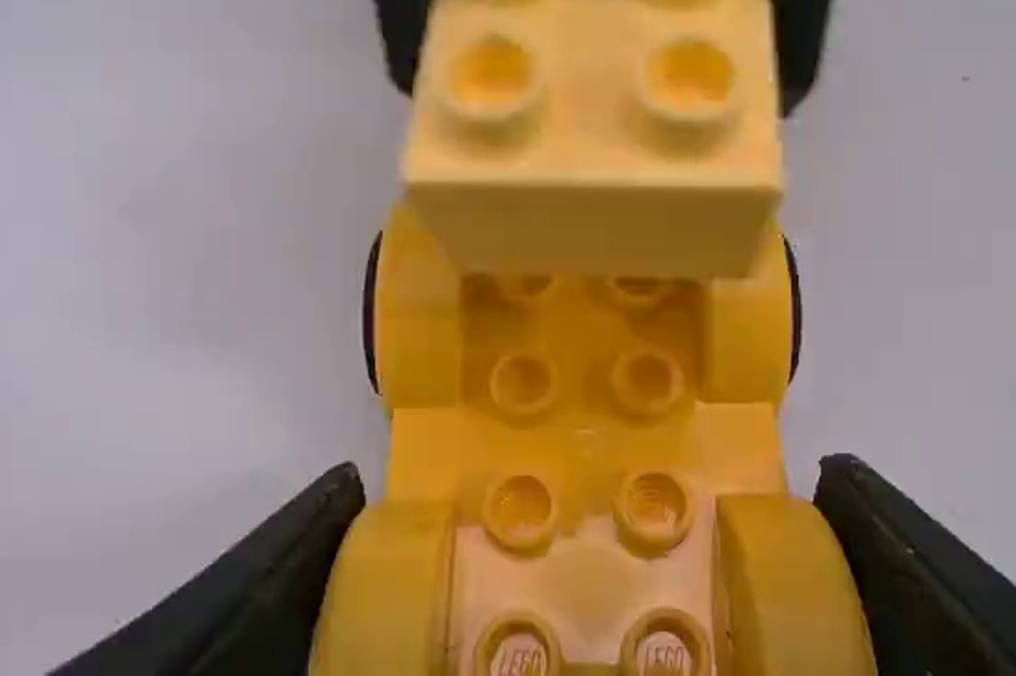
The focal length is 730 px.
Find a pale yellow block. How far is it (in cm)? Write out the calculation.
Position in the image: (595, 117)
Endpoints: (416, 86), (774, 84)
Size in the image = √((774 - 416)² + (86 - 84)²) = 358 px
Real size ≈ 3.2 cm
Depth = focal length × real size / size in the image = 730 × 3.2 / 358 = 6.5 cm
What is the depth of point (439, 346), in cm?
9.6
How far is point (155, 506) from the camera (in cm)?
11.0
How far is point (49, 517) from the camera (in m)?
0.109
